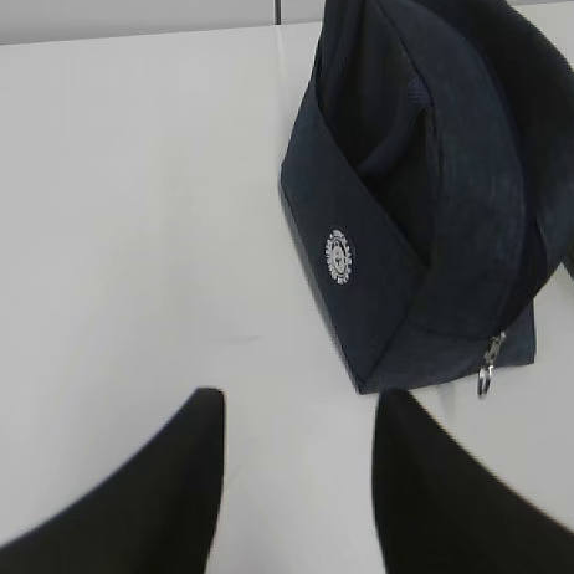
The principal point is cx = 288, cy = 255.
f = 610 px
how far away is the small round white emblem from the gripper's fingertips in x, y and z? use cm and camera axes x forward, y left, z up, measuring from the fingertips.
(25.9, -3.0, 3.2)
